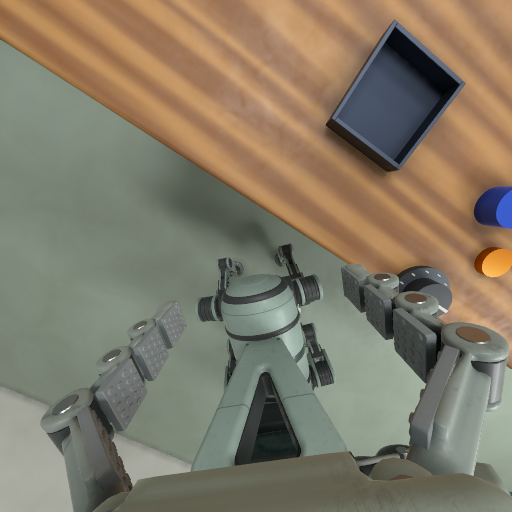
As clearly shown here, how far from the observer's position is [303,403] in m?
0.42

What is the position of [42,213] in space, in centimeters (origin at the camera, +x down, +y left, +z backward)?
(-23.2, 116.8, -112.1)

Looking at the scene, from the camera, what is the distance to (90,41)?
0.30 metres

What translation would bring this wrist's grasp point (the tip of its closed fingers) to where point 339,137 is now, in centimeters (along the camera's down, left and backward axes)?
(-21.9, -13.0, -18.0)

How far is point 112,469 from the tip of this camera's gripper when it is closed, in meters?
0.10

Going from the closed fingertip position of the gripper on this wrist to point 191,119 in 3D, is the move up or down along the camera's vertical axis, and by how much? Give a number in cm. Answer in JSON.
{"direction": "up", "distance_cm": 24.4}

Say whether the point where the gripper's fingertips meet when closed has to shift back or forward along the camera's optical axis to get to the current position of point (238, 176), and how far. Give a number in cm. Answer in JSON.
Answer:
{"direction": "forward", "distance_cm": 19.8}

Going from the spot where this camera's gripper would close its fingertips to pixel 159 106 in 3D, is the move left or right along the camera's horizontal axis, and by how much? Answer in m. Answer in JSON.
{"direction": "left", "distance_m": 0.152}

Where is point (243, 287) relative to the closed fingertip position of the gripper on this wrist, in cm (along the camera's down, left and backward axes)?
(7.1, 4.3, -50.6)

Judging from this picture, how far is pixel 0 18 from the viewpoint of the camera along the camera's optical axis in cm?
28.9

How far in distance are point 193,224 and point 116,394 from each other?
1.11 meters

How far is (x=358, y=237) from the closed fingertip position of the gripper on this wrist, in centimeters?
29.7

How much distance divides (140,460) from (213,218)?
6.254ft

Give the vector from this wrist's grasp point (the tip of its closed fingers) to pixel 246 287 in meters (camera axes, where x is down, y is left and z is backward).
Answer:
(0.070, 0.033, -0.502)

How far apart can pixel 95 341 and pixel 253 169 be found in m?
1.63

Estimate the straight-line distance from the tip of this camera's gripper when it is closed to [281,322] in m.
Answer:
0.53

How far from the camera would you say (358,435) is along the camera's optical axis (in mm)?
1574

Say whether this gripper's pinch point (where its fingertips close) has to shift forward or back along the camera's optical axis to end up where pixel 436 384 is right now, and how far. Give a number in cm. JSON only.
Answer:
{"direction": "back", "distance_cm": 9.2}

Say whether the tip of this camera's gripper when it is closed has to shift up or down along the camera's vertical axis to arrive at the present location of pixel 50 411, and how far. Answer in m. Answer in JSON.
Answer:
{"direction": "down", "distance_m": 0.027}

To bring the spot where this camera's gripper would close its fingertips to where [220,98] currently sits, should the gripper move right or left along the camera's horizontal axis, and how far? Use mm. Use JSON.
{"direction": "left", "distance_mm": 57}
